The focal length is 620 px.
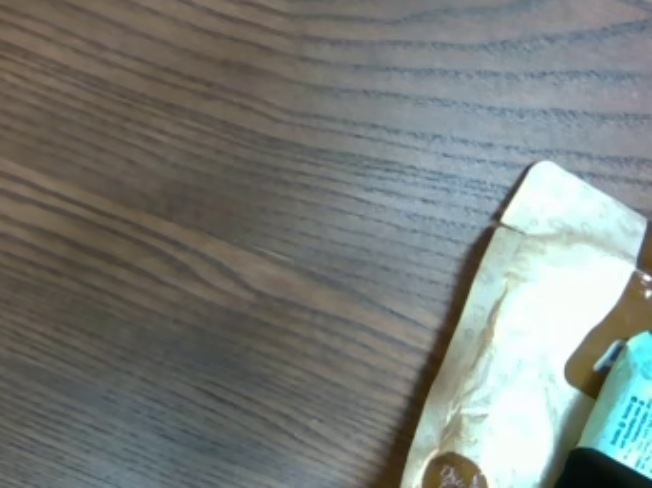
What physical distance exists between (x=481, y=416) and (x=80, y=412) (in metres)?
0.145

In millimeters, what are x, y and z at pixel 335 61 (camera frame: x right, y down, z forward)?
(2, -63, 218)

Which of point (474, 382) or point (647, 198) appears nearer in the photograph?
point (474, 382)

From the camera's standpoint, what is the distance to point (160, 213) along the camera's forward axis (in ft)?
0.720

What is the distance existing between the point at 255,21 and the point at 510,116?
93 mm

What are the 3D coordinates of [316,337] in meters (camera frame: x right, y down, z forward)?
(-0.004, 0.034, 0.227)

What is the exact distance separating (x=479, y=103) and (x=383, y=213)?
1.95 inches

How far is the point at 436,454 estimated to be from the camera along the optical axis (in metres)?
0.210

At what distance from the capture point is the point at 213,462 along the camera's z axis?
0.754 ft

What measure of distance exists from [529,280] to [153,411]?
141mm

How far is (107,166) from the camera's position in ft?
0.711

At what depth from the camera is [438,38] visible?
0.719ft

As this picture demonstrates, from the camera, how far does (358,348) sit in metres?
0.228

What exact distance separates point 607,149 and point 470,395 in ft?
0.317

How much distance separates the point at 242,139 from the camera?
0.219 meters

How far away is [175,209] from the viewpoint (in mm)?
220

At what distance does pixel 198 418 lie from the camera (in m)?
0.228

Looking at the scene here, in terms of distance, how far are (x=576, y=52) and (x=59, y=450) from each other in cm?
23.6

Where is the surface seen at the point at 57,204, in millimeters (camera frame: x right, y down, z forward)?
(-99, -15, 217)
